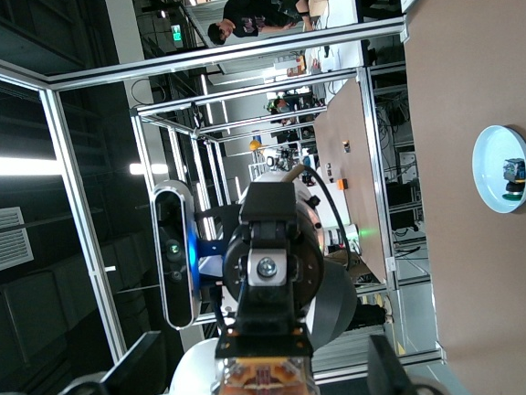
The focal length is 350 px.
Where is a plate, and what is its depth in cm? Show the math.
Location: (498, 144)
Endpoints: (503, 126), (503, 212)
Apparent size = 212 - 126 = 86 px
Actual size ≈ 17.7 cm
Depth = focal length × actual size / apparent size = 350 × 17.7 / 86 = 72.0 cm
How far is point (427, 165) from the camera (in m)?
1.13
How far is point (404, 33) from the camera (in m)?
1.14
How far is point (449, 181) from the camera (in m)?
1.00
